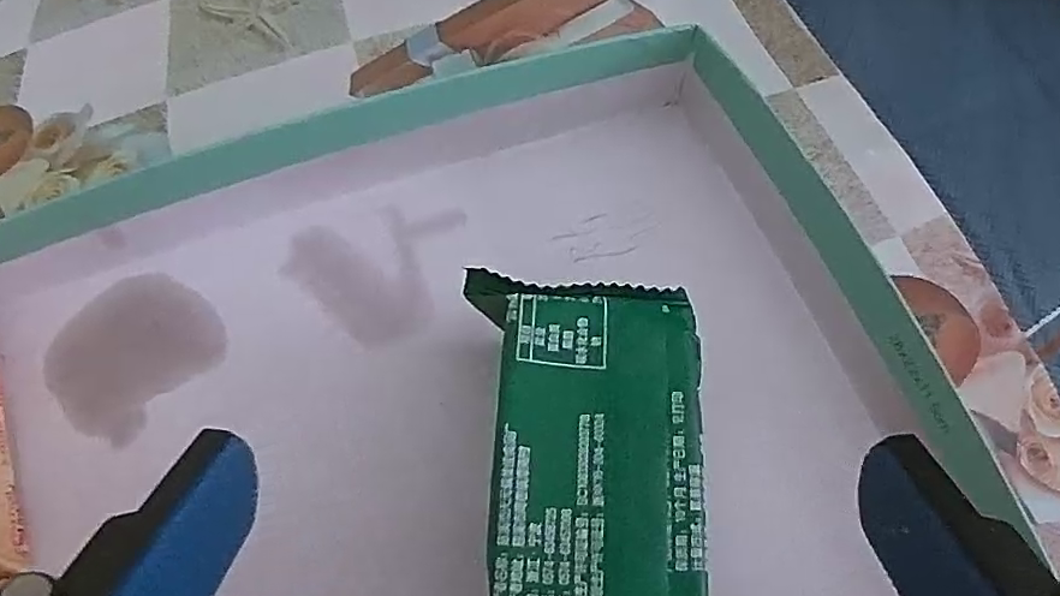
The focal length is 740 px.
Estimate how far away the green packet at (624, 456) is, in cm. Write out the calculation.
Physical span ≈ 4.0 cm
Edge pixels: (494, 461), (701, 454)
Span in the image = √((701 - 494)² + (461 - 454)²) = 207 px
Distance from the camera = focal length × physical span / span in the image = 740 × 4.0 / 207 = 14.3 cm
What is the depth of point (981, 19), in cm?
26.6
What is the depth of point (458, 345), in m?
0.179
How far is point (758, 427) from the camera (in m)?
0.168
